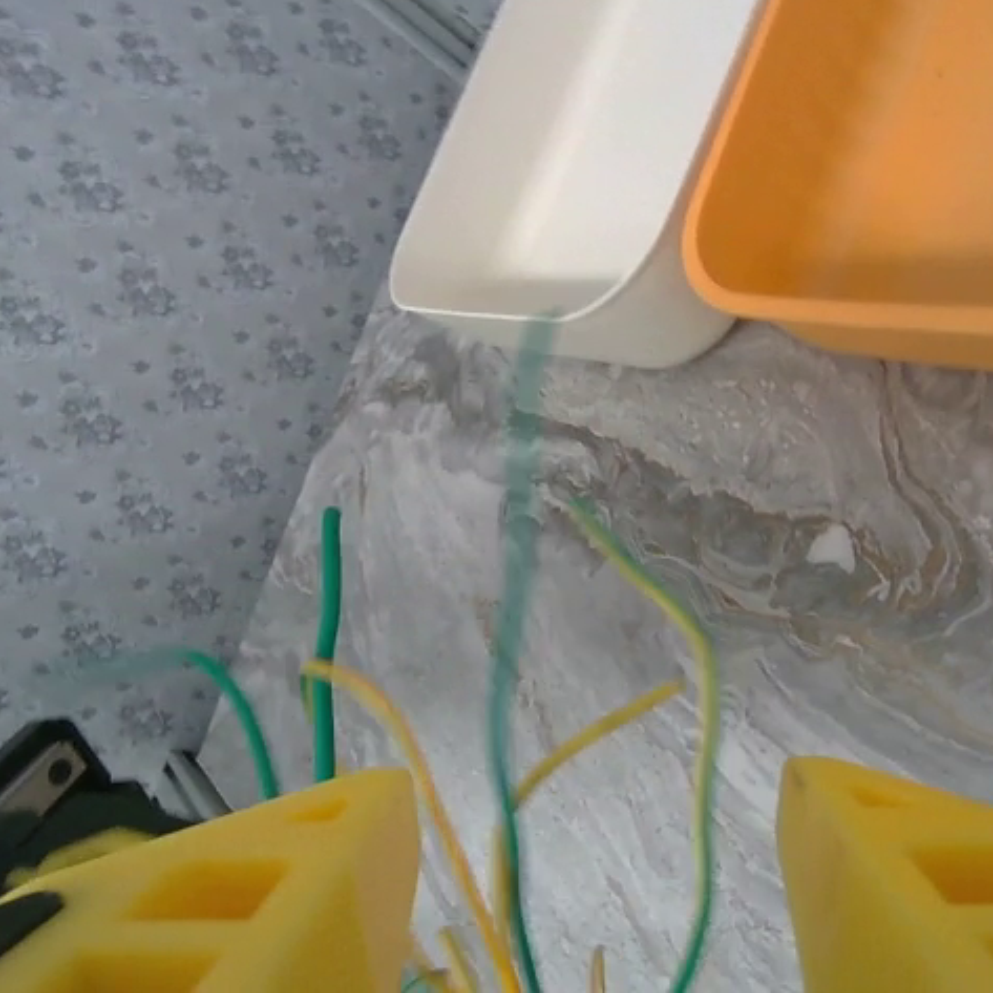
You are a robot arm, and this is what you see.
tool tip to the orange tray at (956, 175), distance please 322 millimetres.
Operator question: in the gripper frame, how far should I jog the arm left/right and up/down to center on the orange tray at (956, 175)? Right by 148 millimetres and up by 47 millimetres.
